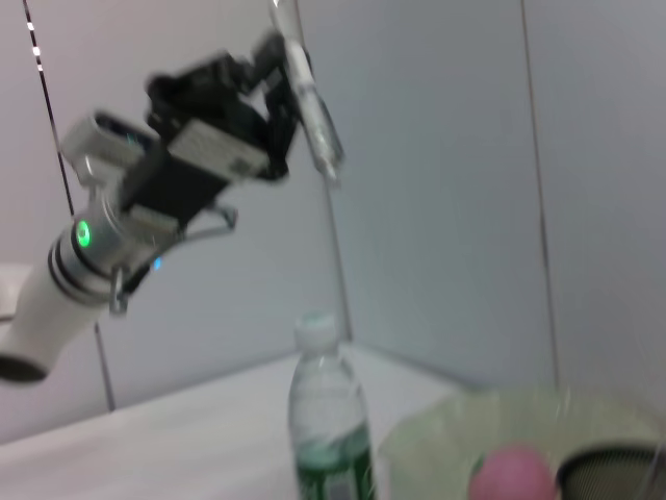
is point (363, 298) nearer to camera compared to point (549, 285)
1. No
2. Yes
1. No
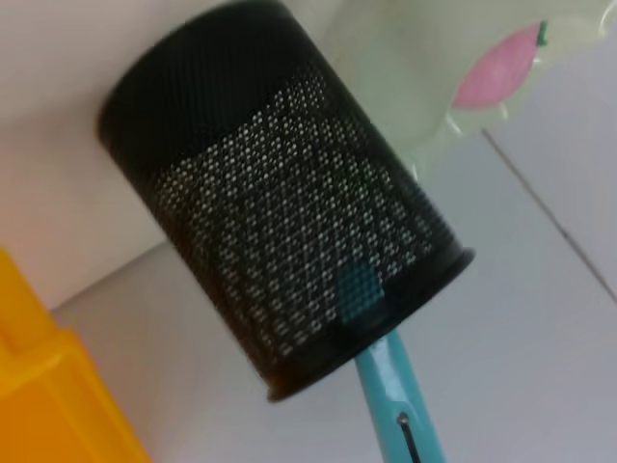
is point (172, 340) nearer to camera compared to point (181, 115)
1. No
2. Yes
1. No
